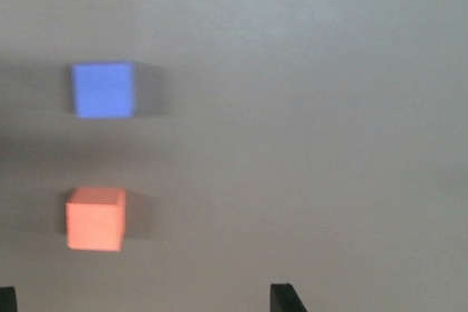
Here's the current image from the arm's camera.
Q1. Planning a pinch grasp: is the orange block seen at (94, 209) narrower than the 3 cm finger gap?
A1. No

Q2. Jaw opening for the blue block seen at (104, 84)? No need to be exact. Reply in plain English.
A2. The blue block seen at (104, 84) has a width of 7 cm.

